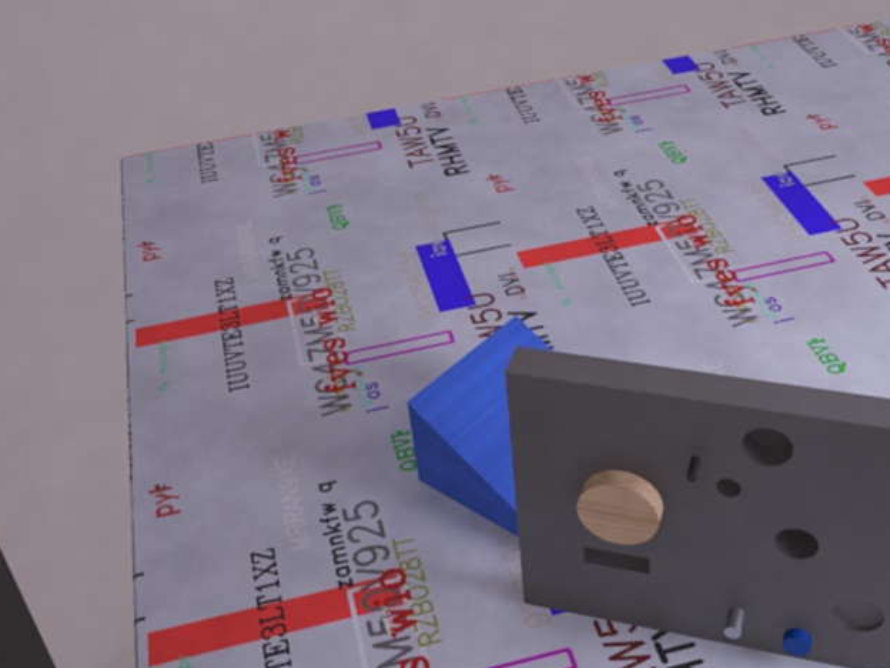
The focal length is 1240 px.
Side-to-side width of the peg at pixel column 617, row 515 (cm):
4.2
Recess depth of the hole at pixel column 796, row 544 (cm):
1.7
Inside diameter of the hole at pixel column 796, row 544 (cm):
2.2
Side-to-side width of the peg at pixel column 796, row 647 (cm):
1.4
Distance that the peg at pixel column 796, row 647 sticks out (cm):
0.7
